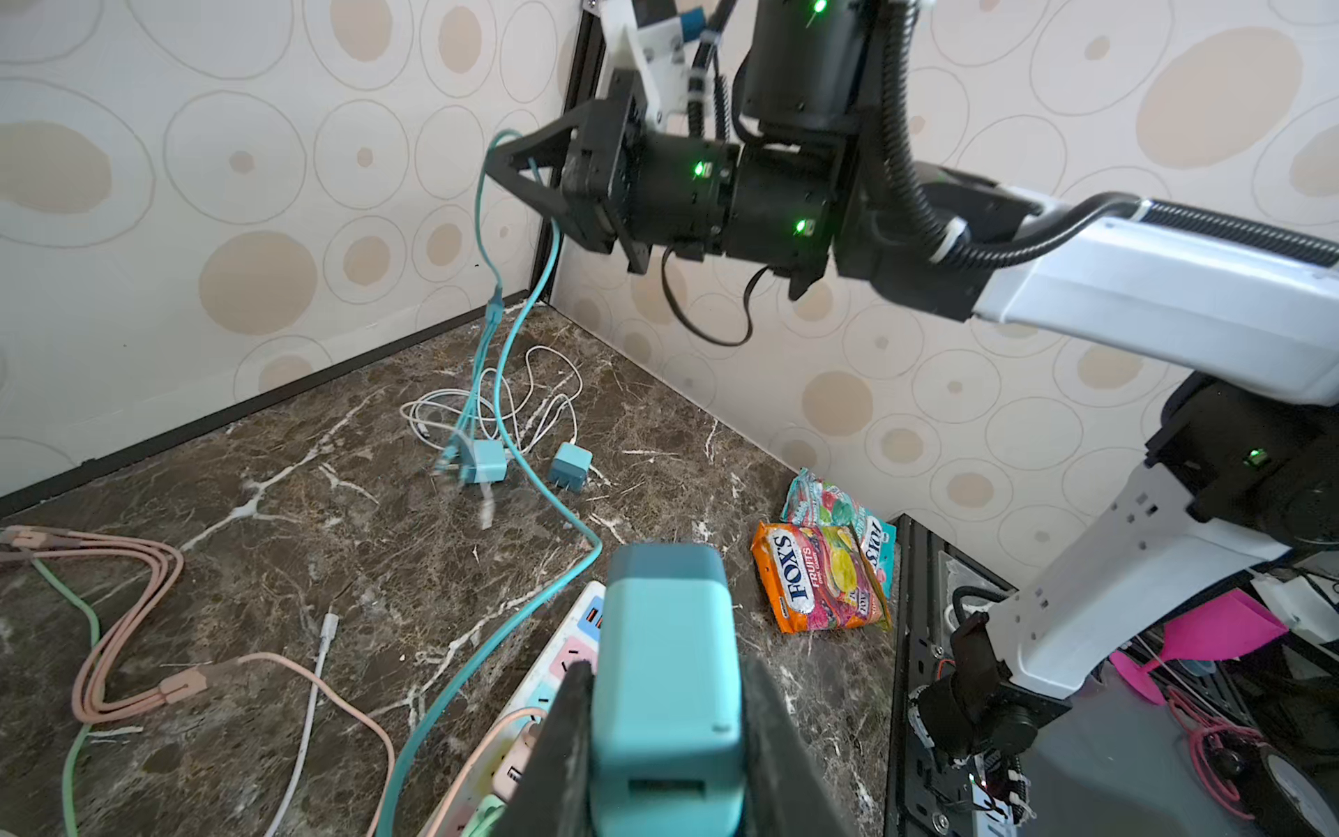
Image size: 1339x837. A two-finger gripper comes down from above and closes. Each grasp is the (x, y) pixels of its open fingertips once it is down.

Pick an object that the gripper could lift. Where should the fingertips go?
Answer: [[545, 462], [593, 481]]

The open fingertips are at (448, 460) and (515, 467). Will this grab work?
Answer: Yes

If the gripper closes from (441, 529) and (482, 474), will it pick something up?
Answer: No

